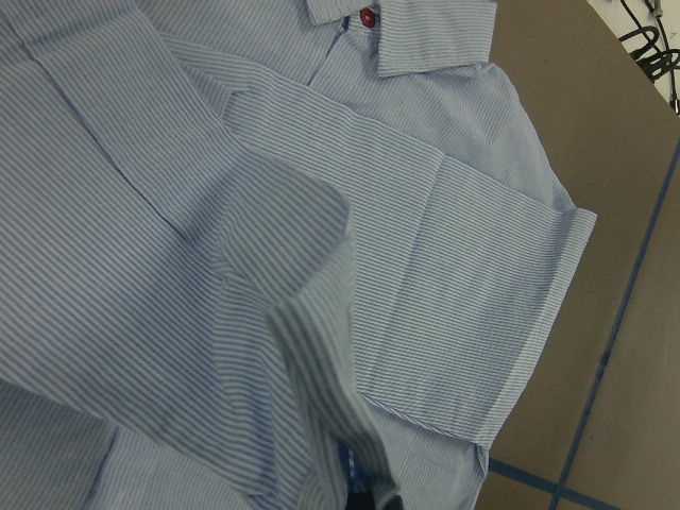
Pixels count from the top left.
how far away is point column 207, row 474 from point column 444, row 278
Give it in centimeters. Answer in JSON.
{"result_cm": 20.3}
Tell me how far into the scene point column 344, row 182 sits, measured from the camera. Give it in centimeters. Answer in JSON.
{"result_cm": 32.0}
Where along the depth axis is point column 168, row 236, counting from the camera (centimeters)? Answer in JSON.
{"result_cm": 22.7}
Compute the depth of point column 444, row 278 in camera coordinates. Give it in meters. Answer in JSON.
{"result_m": 0.361}
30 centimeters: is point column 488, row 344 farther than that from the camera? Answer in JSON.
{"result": true}
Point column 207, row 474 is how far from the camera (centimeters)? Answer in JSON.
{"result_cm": 28.7}
